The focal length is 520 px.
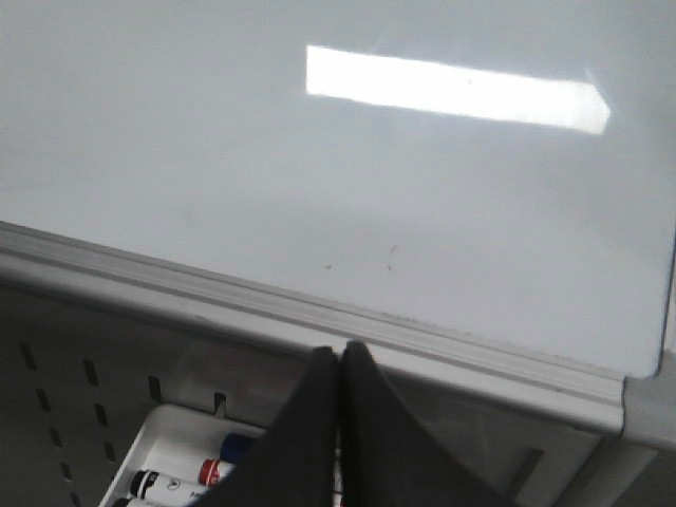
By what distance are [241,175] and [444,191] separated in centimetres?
8.4

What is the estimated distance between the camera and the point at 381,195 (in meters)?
0.21

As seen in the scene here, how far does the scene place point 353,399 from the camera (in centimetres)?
9.0

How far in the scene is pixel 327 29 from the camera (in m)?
0.22

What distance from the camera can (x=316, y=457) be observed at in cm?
7.2

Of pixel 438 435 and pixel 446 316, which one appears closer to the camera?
pixel 446 316

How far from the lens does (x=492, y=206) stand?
0.690 feet

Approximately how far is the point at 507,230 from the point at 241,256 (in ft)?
0.36

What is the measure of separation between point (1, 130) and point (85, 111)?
0.116 ft

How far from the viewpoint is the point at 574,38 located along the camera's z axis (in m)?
0.21

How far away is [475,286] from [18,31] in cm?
21.9

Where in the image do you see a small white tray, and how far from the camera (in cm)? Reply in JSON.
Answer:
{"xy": [174, 445], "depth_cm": 29.5}

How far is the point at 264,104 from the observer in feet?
0.70

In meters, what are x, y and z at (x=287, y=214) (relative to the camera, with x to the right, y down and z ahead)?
(-0.022, -0.011, 0.212)

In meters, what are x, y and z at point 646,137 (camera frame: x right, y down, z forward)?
(0.123, -0.042, 0.211)

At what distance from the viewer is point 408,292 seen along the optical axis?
20.7 cm
